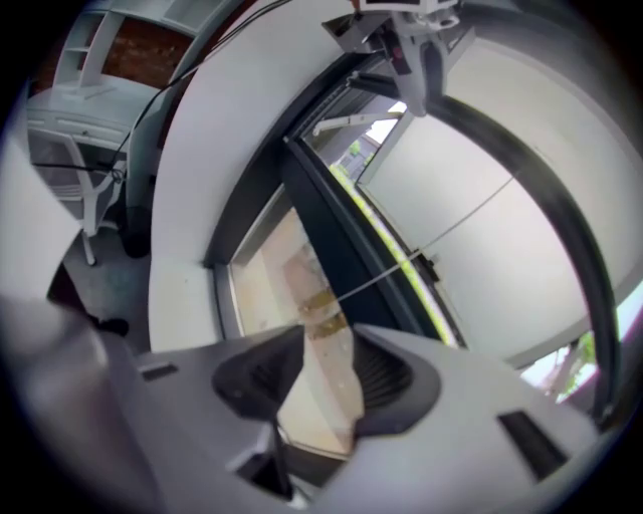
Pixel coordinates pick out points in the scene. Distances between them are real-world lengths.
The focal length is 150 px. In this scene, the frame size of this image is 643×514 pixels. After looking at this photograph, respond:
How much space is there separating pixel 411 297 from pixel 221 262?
80.4cm

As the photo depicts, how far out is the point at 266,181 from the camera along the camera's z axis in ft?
1.450

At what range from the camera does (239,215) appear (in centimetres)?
50.9

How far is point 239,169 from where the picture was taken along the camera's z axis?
0.402 m

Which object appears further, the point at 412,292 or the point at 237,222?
the point at 237,222

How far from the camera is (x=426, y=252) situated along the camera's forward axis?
1.335 feet

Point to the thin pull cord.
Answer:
[465, 218]

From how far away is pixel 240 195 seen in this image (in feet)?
1.471

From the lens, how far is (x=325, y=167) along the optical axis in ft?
0.881

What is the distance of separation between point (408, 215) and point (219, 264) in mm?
853

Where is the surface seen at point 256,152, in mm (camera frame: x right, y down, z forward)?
(-199, -297, 372)

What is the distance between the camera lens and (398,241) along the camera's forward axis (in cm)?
45.0

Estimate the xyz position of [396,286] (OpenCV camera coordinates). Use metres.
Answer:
(0.086, 0.040, 0.170)

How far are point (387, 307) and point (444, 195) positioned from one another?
400 mm

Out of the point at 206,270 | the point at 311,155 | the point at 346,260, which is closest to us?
the point at 346,260

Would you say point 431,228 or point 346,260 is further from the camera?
point 431,228

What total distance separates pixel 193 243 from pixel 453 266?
0.959 meters

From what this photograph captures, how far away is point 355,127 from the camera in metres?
0.412
